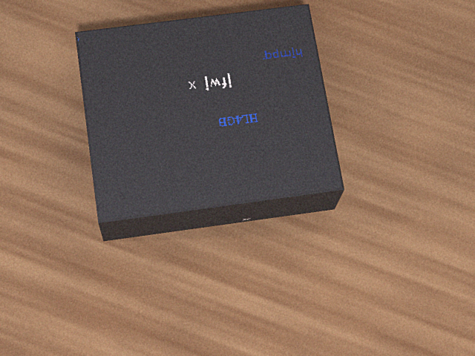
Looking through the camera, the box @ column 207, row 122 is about 382 millimeters away.
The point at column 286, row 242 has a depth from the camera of 398 millimeters.
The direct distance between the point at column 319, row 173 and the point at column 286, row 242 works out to 34 millimeters.
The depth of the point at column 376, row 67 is 421 millimeters.
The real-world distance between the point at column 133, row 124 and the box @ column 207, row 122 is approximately 26 millimeters.
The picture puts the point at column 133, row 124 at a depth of 380 millimeters.
